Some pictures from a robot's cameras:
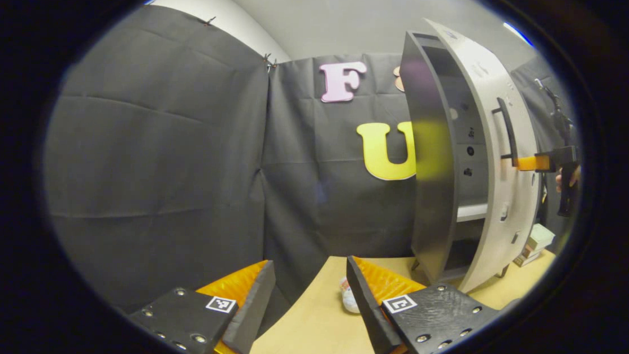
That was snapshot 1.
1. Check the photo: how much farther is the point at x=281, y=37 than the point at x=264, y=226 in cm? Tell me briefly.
80.9 cm more distance.
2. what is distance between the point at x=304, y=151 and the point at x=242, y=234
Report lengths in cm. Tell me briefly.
About 60.3 cm.
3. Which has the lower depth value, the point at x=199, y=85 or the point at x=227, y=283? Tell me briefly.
The point at x=227, y=283, it seems.
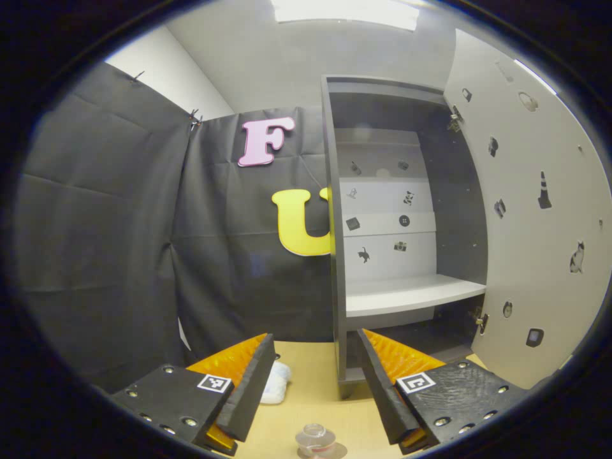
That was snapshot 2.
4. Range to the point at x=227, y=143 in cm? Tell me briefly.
Its depth is about 99.4 cm.
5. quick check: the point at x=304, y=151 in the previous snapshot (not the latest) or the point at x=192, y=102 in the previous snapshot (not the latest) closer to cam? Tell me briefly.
The point at x=192, y=102 in the previous snapshot (not the latest) is nearer the lens.
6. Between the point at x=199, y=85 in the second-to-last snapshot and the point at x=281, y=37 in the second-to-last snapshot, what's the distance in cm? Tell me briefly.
I get 219.8 cm.
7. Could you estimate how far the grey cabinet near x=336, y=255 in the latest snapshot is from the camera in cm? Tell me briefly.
I'd say 36.6 cm.
